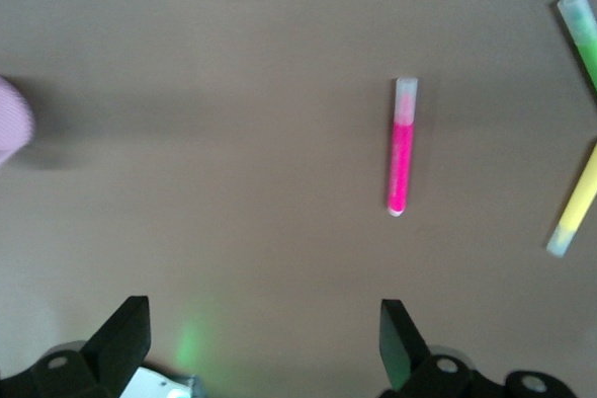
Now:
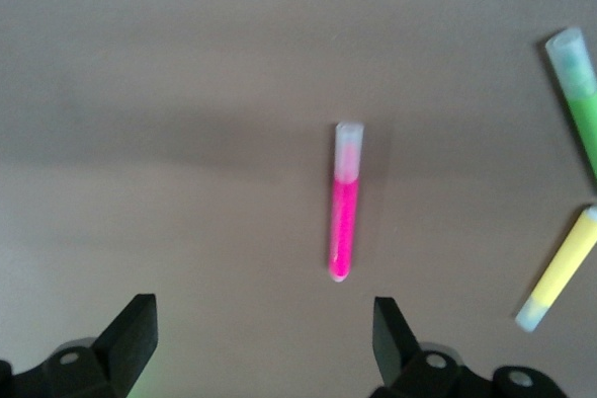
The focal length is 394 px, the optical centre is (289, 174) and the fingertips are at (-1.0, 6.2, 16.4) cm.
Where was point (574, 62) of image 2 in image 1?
[580, 15]
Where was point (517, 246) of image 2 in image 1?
[544, 178]
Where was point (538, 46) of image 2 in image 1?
[552, 5]
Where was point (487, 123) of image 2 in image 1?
[514, 70]
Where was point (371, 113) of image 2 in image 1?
[423, 69]
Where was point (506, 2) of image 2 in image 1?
out of view
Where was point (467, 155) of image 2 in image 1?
[500, 99]
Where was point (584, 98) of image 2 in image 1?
[590, 43]
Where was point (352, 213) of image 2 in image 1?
[409, 154]
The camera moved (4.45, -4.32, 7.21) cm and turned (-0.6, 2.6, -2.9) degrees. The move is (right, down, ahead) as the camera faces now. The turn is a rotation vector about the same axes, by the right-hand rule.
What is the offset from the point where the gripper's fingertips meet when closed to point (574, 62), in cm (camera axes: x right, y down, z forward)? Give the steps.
Same point in image 1: (580, 15)
Lens distortion: small
Without the rotation = (580, 15) rotated by (0.6, -2.6, 2.9) degrees = (562, 29)
Disparity in y = 29 - 62 = -33 px
Pixels from centre = 29 - 174 = -145 px
Depth = (focal length * move down - pixels from centre * move ahead) / disparity = (394 * (-4.32) - (-145) * 7.21) / (-33) = (-1702.08 - (-1045.45)) / (-33) = -656.63 / (-33) = 19.9 cm
Right of the camera: about 14.6 cm
Down from the camera: about -5.8 cm
Offset = (right, down, depth) - fingertips = (14.6, -5.8, 19.9) - (-1.0, 6.2, 16.4) = (15.6, -12.0, 3.5) cm
Between the fingers? no
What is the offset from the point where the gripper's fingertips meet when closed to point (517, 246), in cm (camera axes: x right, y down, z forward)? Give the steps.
Same point in image 1: (544, 178)
Lens distortion: small
Without the rotation = (544, 178) rotated by (0.6, -2.6, 2.9) degrees = (519, 186)
Disparity in y = 186 - 246 = -60 px
Pixels from centre = 186 - 174 = 12 px
Depth = (focal length * move down - pixels from centre * move ahead) / disparity = (394 * (-4.32) - 12 * 7.21) / (-60) = (-1702.08 - 86.52) / (-60) = -1788.6 / (-60) = 29.8 cm
Right of the camera: about 17.5 cm
Down from the camera: about 5.5 cm
Offset = (right, down, depth) - fingertips = (17.5, 5.5, 29.8) - (-1.0, 6.2, 16.4) = (18.5, -0.7, 13.4) cm
Between the fingers? no
